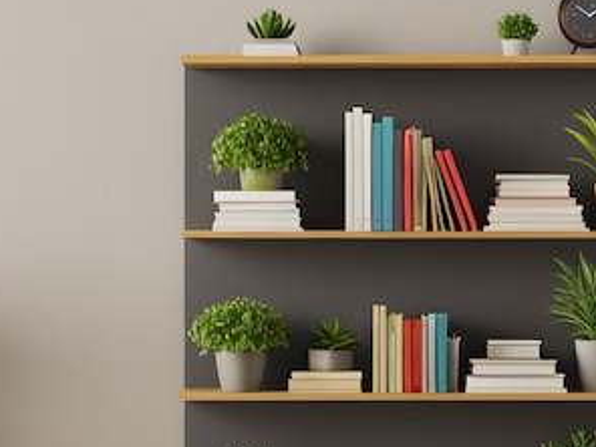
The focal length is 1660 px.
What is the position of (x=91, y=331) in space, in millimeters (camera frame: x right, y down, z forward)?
(-678, 354, 5418)

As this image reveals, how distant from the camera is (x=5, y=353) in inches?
213

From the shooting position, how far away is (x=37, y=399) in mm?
5404

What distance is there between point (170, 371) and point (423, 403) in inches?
32.9

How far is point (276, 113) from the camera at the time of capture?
214 inches

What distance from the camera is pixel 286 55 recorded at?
5.24 meters

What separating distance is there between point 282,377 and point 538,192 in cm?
101

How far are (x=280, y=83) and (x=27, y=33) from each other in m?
0.85

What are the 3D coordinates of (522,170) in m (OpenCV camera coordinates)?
(0.73, -0.17, 5.42)

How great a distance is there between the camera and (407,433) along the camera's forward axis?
541 centimetres

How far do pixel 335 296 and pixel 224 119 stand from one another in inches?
26.9

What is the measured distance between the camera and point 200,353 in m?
5.40

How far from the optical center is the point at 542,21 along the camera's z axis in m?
5.46

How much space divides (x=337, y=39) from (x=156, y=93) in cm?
62

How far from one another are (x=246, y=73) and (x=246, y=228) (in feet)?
1.87

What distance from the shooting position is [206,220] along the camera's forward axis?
213 inches

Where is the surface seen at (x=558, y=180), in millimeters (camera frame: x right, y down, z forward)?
(815, -135, 5235)

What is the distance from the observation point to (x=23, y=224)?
17.8 ft
